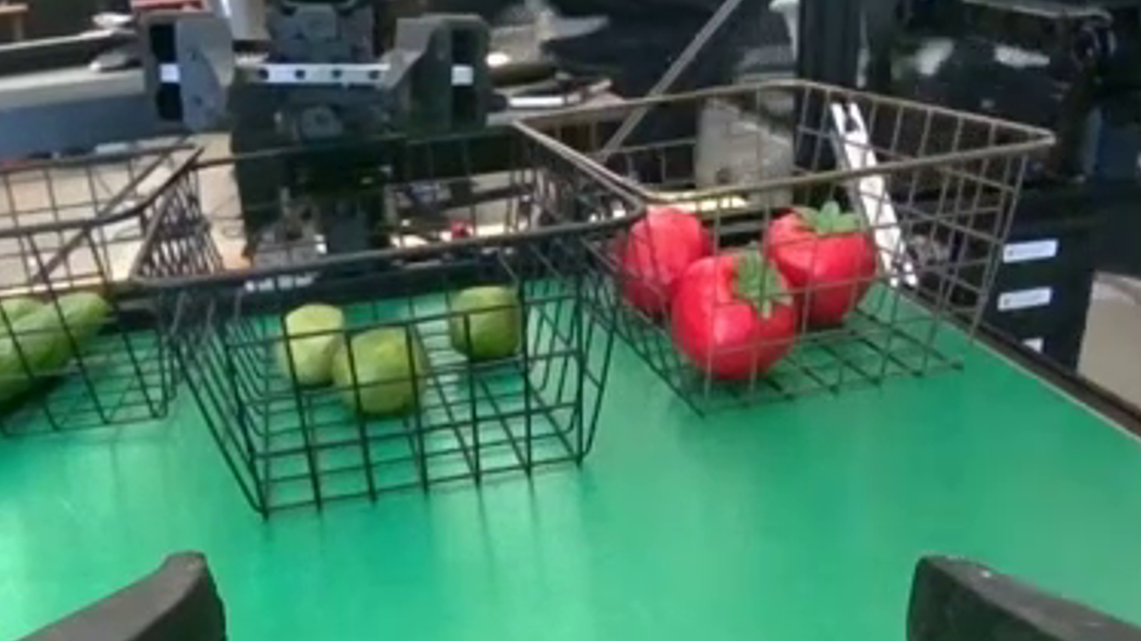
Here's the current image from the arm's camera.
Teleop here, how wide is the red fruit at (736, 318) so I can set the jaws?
7 centimeters
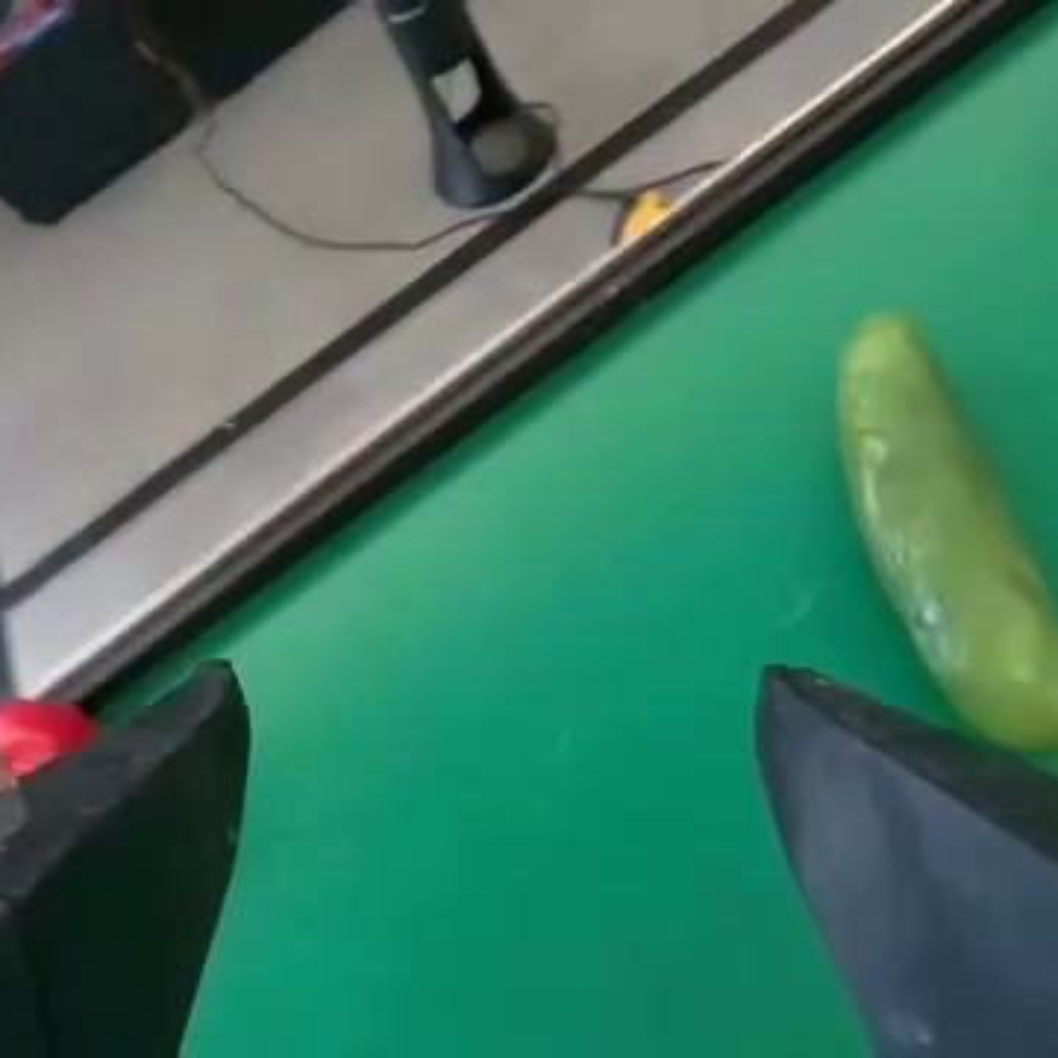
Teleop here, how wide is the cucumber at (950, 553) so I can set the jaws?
4 centimeters
